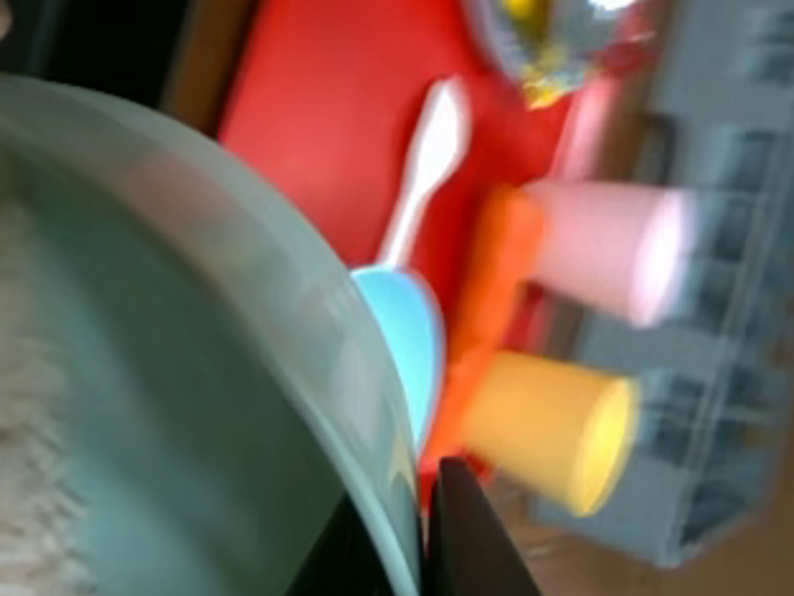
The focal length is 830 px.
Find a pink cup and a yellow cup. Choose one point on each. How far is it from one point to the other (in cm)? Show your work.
Pink cup: at (615, 254), depth ≈ 41.8 cm
Yellow cup: at (554, 409), depth ≈ 41.8 cm
Offset in the image plane ≈ 8.4 cm
Depth offset = 41.8 - 41.8 = 0.0 cm
Total distance = √(offset in the image plane² + depth offset²) = √(8.4² + 0.0²) = 8.4 cm
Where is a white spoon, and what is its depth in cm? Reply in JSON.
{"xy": [447, 115], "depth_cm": 36.9}
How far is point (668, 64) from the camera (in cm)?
63.3
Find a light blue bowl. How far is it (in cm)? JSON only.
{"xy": [397, 292], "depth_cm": 32.3}
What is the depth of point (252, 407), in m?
0.106
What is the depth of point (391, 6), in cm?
33.2
